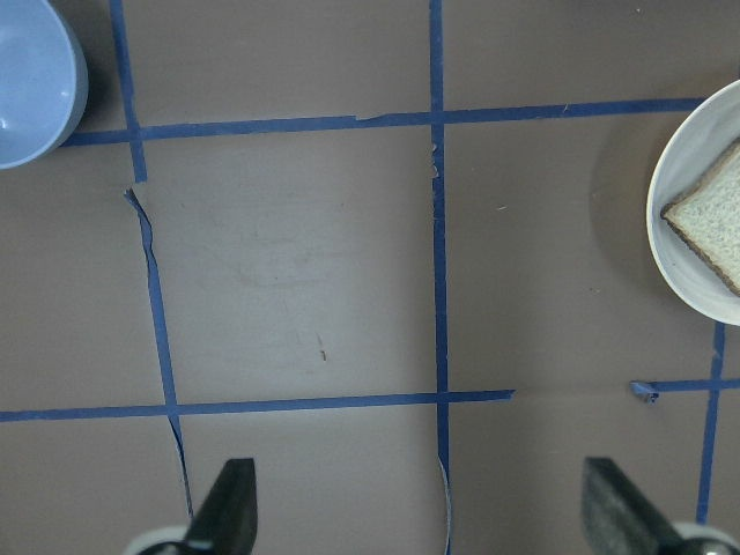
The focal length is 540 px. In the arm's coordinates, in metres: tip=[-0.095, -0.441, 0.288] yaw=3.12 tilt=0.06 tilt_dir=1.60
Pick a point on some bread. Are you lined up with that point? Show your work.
Bread: pixel (702, 214)
Going straight down, the gripper lands at: (388, 286)
Gap right in the image ≈ 0.246 m
Gap up in the image ≈ 0.055 m
Image right, in the arm's axes = (cos(yaw), sin(yaw)) = (cos(3.12), sin(3.12)) = (-1.000, 0.022)
Image up, in the arm's axes = (-sin(yaw), cos(yaw)) = (-0.022, -1.000)
Move = gap right × image right + gap up × image up = 0.246 × (-1.000, 0.022) + 0.055 × (-0.022, -1.000) = (-0.247, -0.050) m
New position = tip + move = (-0.095, -0.441) + (-0.247, -0.050) = (-0.342, -0.491) m
Distance to move = √((-0.247)² + (-0.050)²) = 0.252 m
Lined up (within 0.02 m)? 0.252 ≥ 0.02, so no
